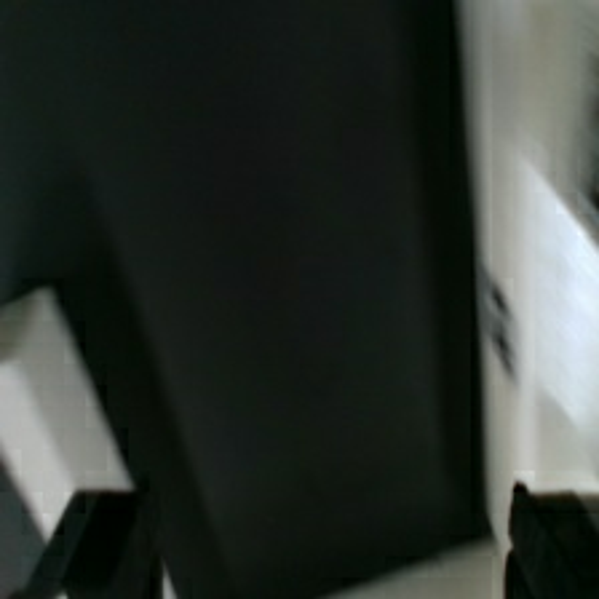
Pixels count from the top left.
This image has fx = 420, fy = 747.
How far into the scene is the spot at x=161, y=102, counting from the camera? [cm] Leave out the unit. 16.1
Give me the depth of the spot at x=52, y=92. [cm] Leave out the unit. 15.9
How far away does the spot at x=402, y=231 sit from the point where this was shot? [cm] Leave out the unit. 17.9
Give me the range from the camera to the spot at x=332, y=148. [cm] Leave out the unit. 16.8
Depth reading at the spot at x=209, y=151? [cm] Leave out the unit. 16.7
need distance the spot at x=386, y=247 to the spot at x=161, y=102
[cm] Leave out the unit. 9.6
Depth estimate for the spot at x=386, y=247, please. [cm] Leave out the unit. 18.1
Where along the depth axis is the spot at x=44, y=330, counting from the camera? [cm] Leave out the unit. 18.3
